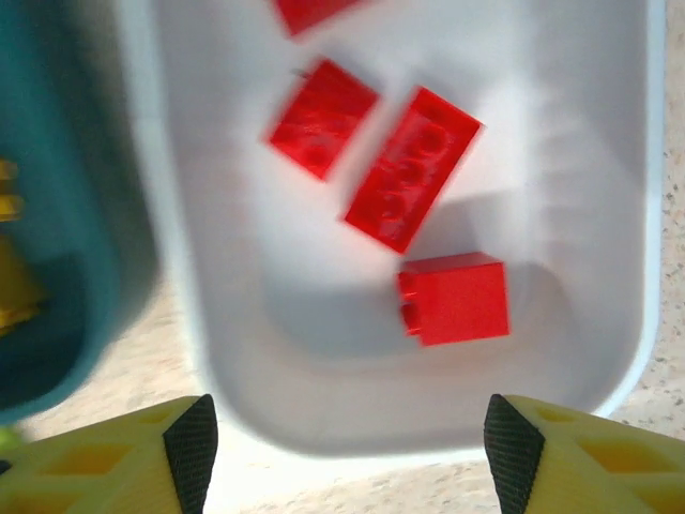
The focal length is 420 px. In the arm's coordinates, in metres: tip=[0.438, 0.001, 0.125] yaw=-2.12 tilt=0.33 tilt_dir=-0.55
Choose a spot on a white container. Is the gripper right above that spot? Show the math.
White container: at (322, 407)
Where the gripper would land: (348, 301)
Gap right in the picture ≈ -0.011 m
Gap up in the picture ≈ -0.039 m
Picture right, in the arm's axes = (cos(yaw), sin(yaw)) = (cos(-2.12), sin(-2.12)) = (-0.522, -0.853)
Picture up, in the arm's axes = (-sin(yaw), cos(yaw)) = (0.853, -0.522)
Move = gap right × picture right + gap up × picture up = -0.011 × (-0.522, -0.853) + (-0.039) × (0.853, -0.522) = (-0.028, 0.030) m
Goal = tip + move = (0.438, 0.001) + (-0.028, 0.030) = (0.410, 0.031) m
Length of the move = √((-0.028)² + 0.030²) = 0.041 m
Lined up (within 0.02 m)? 0.041 ≥ 0.02, so no
